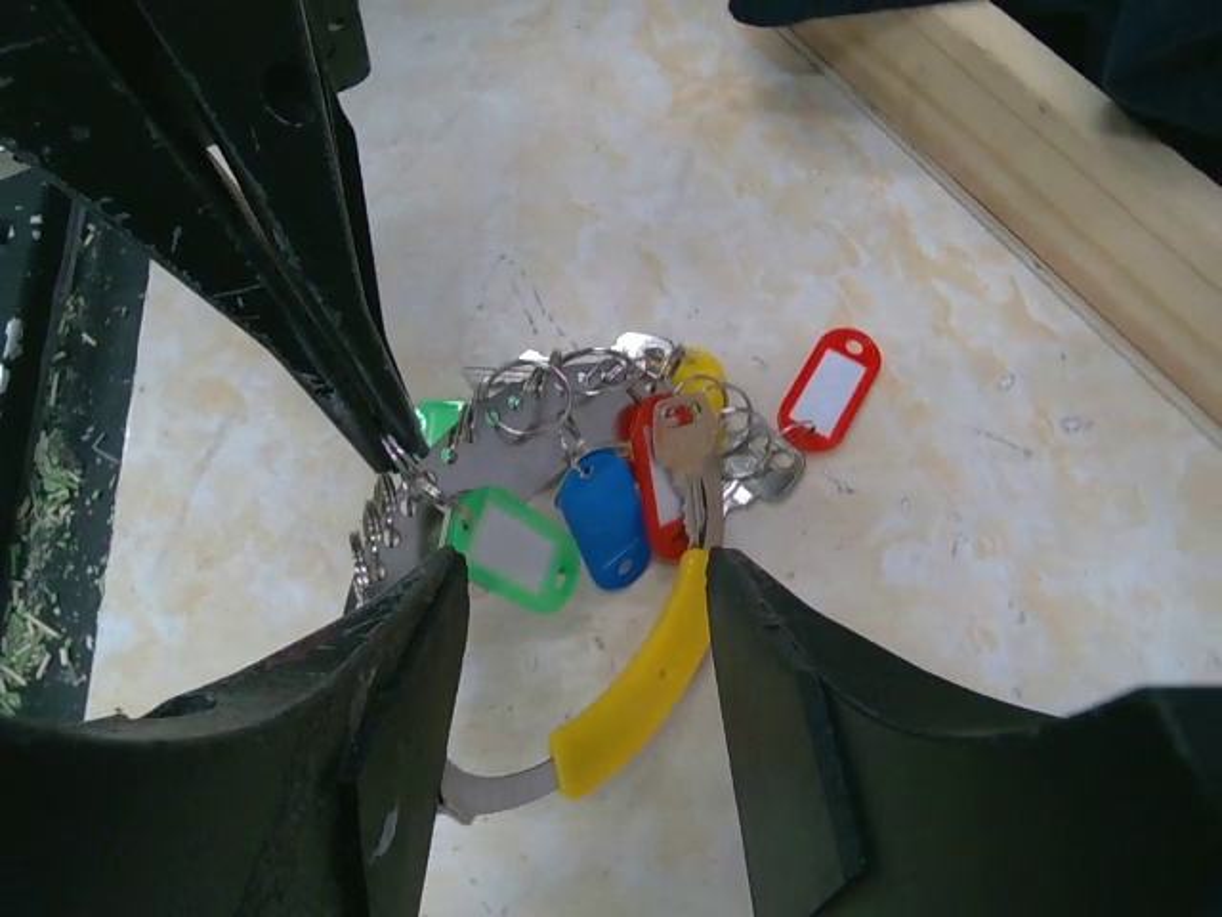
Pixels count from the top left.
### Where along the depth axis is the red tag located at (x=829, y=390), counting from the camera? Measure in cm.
About 24.4 cm.

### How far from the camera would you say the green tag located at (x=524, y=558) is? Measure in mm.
Looks like 183 mm.

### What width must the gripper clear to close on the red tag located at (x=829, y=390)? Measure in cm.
Looks like 2.3 cm.

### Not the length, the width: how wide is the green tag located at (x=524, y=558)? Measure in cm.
Around 2.2 cm across.

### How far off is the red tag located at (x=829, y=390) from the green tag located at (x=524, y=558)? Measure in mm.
I get 120 mm.

